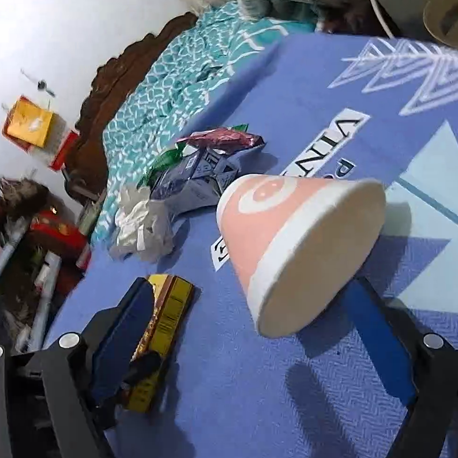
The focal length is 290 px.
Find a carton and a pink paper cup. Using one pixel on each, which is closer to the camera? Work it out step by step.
Carton: pixel (165, 330), depth ~ 20.9 cm
Pink paper cup: pixel (296, 245), depth ~ 10.1 cm
Compare the depths: 10.1 < 20.9
Closer to the camera: pink paper cup
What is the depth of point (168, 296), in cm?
21.8
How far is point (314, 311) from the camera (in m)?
0.125
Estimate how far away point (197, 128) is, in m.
0.534
